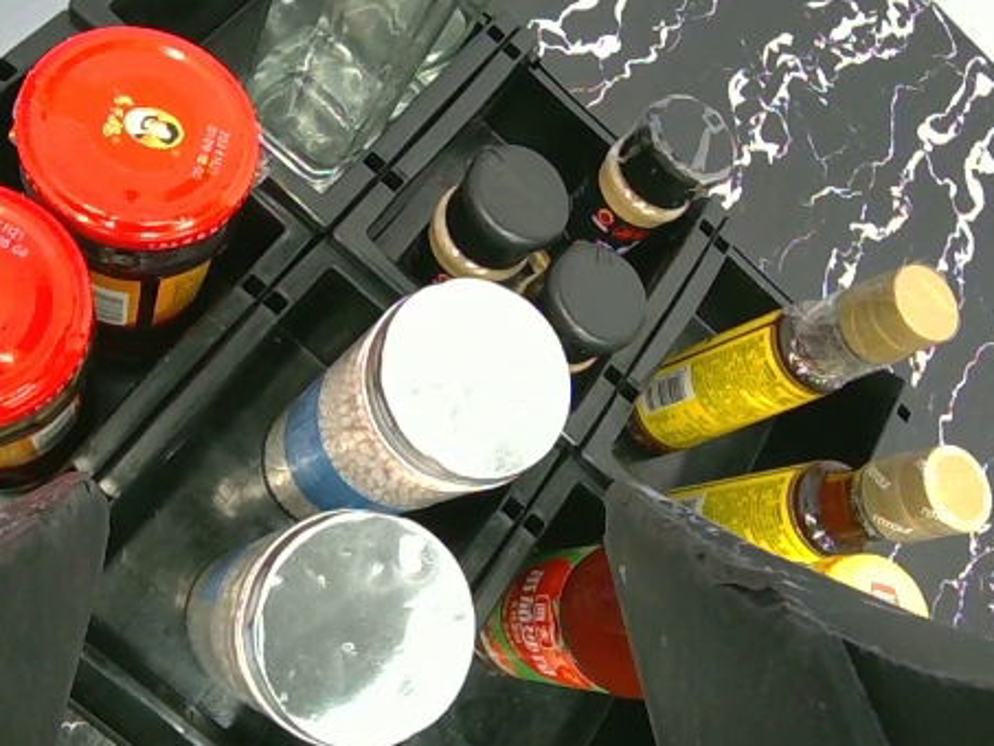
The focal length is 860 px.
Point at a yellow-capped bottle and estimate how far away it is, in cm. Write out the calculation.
Position in the image: (799, 352)
Edge pixels: (772, 314), (807, 400)
Size in the image = √((807 - 772)² + (400 - 314)²) = 93 px
True size ≈ 3.5 cm
Distance = focal length × true size / size in the image = 860 × 3.5 / 93 = 32.4 cm
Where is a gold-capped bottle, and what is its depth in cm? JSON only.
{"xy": [810, 512], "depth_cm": 30.2}
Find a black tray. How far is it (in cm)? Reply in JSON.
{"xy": [415, 181], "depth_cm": 33.0}
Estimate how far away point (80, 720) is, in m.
0.319
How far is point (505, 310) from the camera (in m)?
0.239
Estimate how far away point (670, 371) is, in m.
0.381
